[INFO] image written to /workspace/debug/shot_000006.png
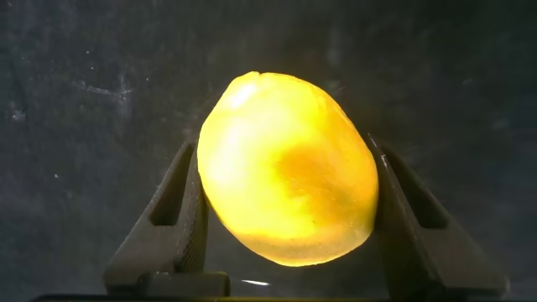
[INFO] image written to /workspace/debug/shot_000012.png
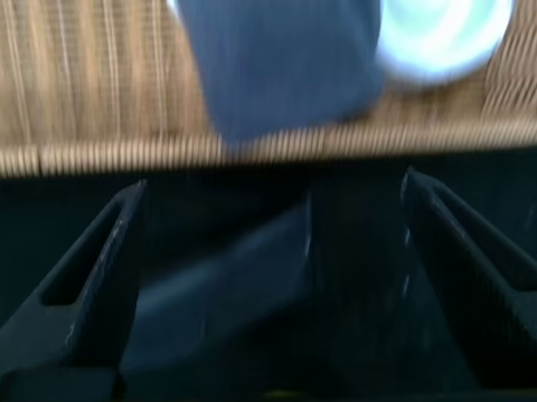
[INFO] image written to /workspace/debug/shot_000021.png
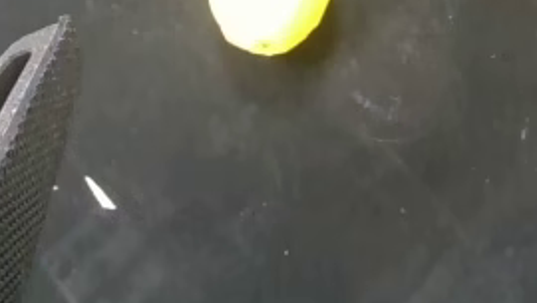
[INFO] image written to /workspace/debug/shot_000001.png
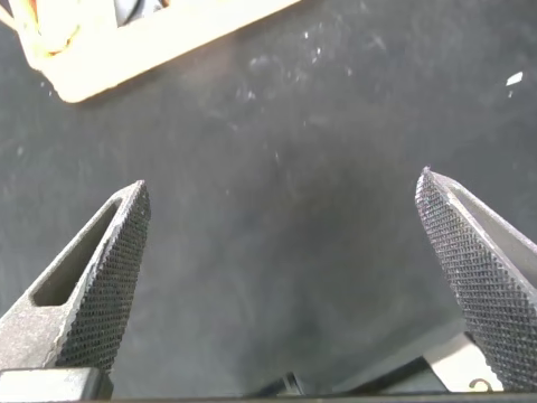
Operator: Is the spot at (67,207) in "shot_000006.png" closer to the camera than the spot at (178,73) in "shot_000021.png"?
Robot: Yes.
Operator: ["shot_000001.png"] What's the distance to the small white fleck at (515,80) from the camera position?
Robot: About 44.5 centimeters.
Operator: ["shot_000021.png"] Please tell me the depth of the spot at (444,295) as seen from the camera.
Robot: About 28.5 centimeters.
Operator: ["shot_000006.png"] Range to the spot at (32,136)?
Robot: About 16.1 centimeters.
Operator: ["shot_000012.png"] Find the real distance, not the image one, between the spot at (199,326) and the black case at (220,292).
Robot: About 2.5 centimeters.
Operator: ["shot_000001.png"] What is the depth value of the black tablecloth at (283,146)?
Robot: About 42.9 centimeters.
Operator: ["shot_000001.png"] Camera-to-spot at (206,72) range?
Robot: About 48.4 centimeters.
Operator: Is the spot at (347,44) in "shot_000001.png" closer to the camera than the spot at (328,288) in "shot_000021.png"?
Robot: No.
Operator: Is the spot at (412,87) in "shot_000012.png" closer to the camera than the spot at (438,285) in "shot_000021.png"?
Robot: Yes.
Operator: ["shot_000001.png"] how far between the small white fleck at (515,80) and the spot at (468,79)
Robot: About 5.3 centimeters.
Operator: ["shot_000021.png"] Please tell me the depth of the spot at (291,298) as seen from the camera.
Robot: About 29.7 centimeters.
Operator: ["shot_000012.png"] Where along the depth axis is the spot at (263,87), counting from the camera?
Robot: About 17.3 centimeters.
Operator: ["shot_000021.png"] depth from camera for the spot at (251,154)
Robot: About 31.3 centimeters.
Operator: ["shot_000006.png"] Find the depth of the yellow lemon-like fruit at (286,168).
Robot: About 8.9 centimeters.
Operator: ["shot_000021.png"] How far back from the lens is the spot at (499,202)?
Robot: About 28.9 centimeters.
